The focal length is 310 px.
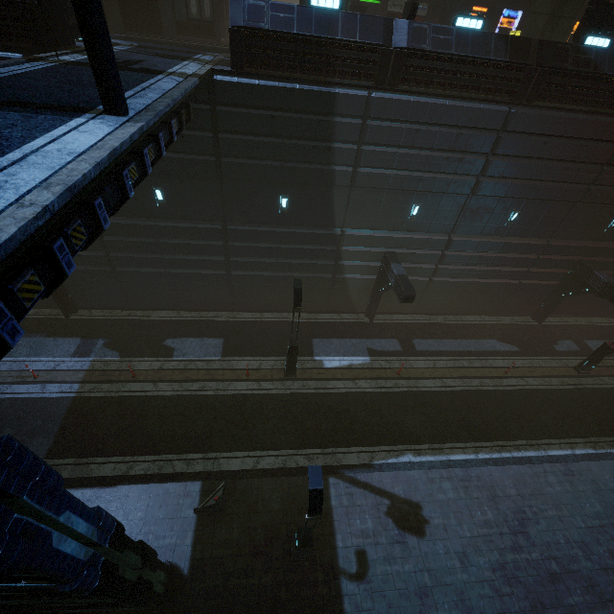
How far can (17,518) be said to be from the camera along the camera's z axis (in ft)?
12.3

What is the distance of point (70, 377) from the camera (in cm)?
1487

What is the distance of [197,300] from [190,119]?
10062mm

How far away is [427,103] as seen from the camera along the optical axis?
1219 cm

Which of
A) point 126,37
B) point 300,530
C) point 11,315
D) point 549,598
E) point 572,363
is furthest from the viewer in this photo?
point 572,363

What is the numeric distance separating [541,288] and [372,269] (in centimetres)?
1161

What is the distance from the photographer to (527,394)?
1683 centimetres

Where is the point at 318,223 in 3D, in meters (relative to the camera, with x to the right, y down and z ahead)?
(0.61, -4.28, 15.64)

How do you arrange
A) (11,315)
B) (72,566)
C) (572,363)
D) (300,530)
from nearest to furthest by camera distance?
(11,315)
(72,566)
(300,530)
(572,363)

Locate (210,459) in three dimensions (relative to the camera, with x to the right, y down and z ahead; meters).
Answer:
(-4.03, 6.36, 12.84)

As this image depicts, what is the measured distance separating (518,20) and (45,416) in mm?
34018

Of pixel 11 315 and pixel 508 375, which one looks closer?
pixel 11 315

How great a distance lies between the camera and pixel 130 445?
42.3 feet

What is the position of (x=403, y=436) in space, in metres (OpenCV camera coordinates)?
(4.52, 6.06, 14.41)

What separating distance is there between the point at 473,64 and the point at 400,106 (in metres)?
3.22

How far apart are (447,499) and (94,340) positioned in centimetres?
1876

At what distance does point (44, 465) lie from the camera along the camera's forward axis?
415 cm

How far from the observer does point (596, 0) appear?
13945mm

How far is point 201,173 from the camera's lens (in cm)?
1333

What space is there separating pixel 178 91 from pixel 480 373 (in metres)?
18.8

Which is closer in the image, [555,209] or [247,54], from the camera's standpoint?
[247,54]

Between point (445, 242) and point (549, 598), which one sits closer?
point (549, 598)

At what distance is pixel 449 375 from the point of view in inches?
679
